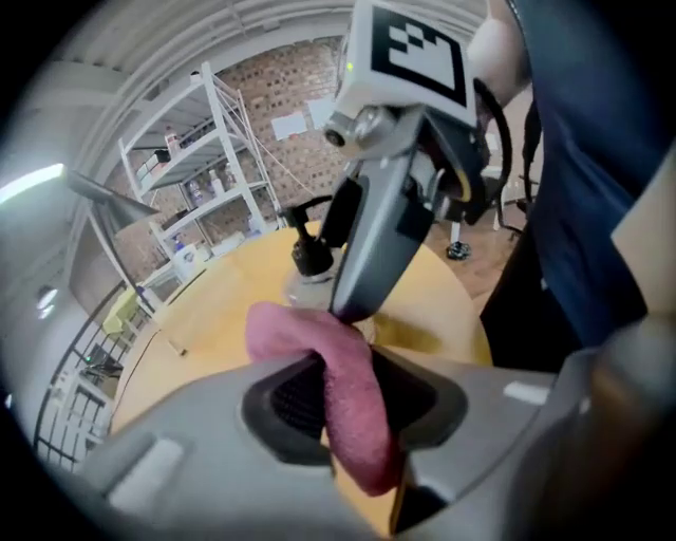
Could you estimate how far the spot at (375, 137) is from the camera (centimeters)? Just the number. 8.4
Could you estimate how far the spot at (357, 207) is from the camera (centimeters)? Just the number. 14.7
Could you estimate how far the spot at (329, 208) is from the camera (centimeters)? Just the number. 14.4
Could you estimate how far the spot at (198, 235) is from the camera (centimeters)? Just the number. 140.0
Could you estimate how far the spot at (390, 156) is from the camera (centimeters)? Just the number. 7.7
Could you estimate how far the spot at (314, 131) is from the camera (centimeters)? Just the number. 113.8
